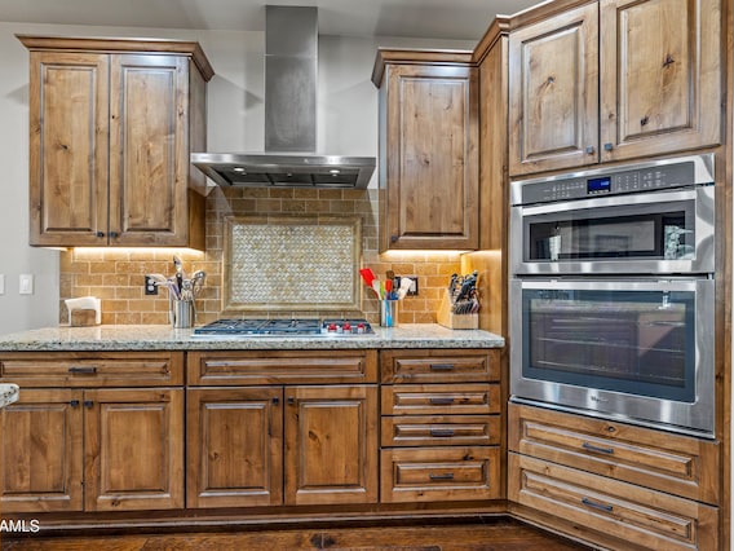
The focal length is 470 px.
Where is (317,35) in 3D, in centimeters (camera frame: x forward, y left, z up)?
(271, 29, 140)

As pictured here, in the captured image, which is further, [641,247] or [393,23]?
[393,23]

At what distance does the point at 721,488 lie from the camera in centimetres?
184

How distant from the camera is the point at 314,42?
2676 mm

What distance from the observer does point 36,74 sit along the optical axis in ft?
7.94

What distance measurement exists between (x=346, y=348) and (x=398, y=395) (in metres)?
0.34

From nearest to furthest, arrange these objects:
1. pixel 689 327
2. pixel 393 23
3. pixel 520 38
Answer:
pixel 689 327 → pixel 520 38 → pixel 393 23

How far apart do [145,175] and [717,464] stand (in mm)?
2915

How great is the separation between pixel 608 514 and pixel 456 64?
2345 mm

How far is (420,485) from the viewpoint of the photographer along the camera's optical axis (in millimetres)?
2281

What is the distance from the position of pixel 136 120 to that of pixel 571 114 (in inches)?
86.6

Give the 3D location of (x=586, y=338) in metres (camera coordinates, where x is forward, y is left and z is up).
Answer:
(2.14, -0.98, -0.28)

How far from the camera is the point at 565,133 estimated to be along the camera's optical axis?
7.11 ft

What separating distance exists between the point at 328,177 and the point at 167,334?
1.23m

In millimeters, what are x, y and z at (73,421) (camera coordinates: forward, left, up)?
(2123, 1369, -677)

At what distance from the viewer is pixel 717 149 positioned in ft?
6.04

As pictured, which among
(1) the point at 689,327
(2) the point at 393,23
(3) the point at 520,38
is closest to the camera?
(1) the point at 689,327

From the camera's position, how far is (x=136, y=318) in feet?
9.25

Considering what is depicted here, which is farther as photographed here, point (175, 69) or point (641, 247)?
point (175, 69)

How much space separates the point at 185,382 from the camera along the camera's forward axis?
7.15 feet

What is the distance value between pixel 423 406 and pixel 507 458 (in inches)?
19.1

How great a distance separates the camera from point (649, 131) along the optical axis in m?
1.97
